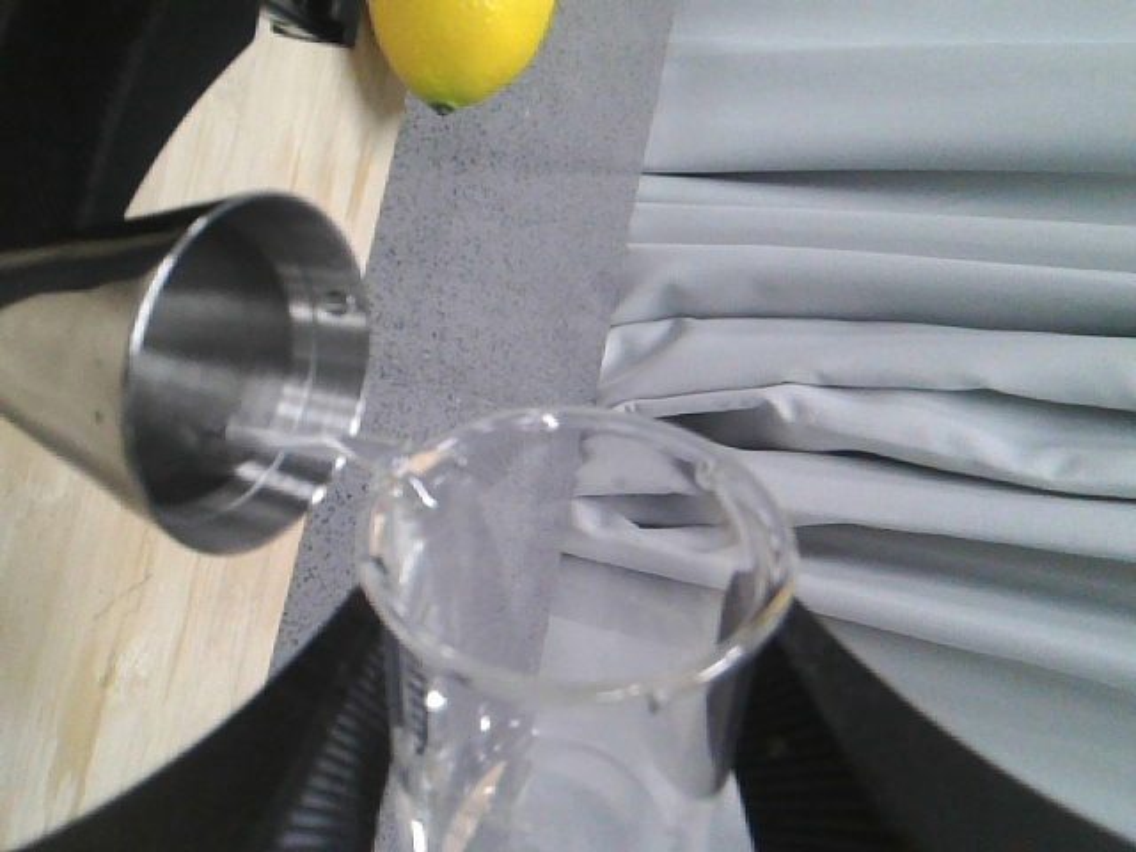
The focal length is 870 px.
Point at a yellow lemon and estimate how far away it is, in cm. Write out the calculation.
Location: (458, 45)
Edges: (384, 55), (535, 55)
Apparent span = 535 − 384 = 151 px
True span ≈ 5.1 cm
Depth = focal length × true span / apparent span = 870 × 5.1 / 151 = 29.4 cm
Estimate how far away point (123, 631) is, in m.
0.250
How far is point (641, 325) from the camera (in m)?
0.649
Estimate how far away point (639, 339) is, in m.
0.645
